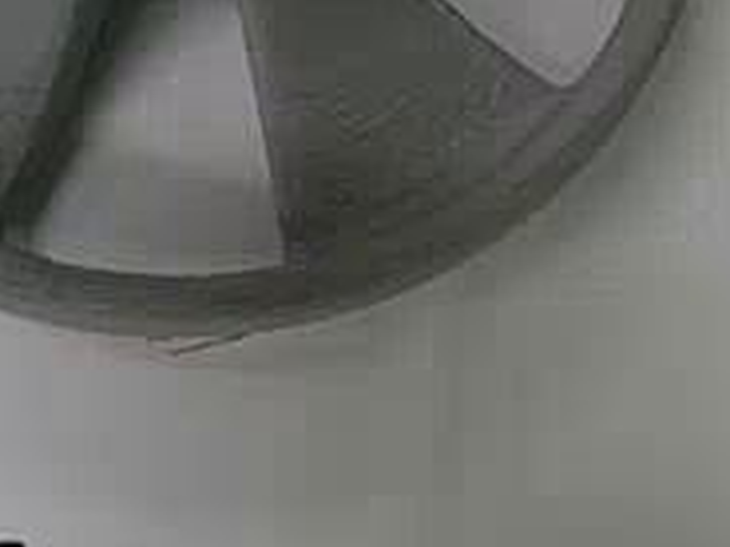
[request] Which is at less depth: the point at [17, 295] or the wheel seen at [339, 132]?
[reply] the point at [17, 295]
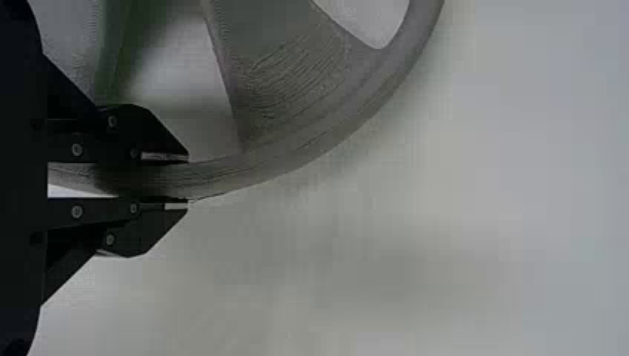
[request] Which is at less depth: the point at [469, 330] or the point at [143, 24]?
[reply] the point at [143, 24]
